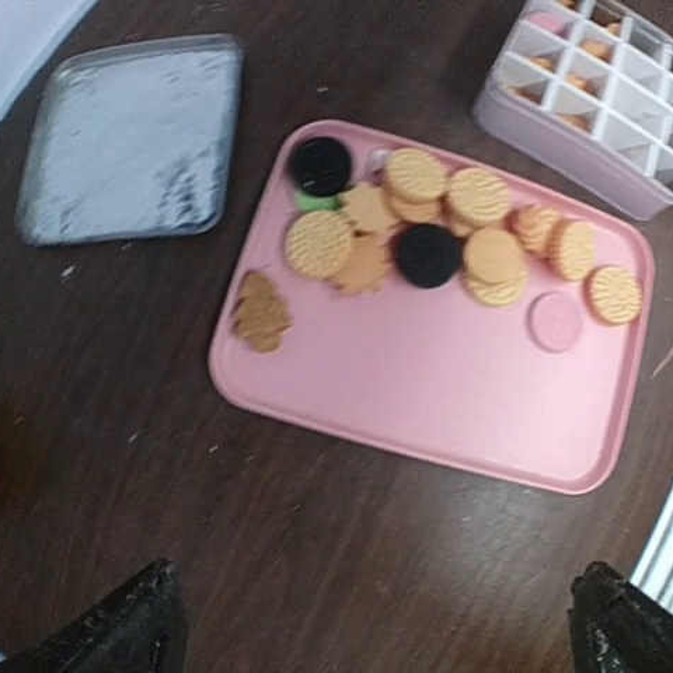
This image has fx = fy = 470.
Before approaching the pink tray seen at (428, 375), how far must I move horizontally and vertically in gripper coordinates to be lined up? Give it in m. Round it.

It's 0.03 meters to the right and 0.06 meters down.

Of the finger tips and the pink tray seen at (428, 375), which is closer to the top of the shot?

The pink tray seen at (428, 375) is closer to the top edge than the finger tips.

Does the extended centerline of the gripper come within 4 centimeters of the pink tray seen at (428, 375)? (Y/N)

N

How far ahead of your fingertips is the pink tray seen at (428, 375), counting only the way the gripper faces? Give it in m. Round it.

0.23 meters more.

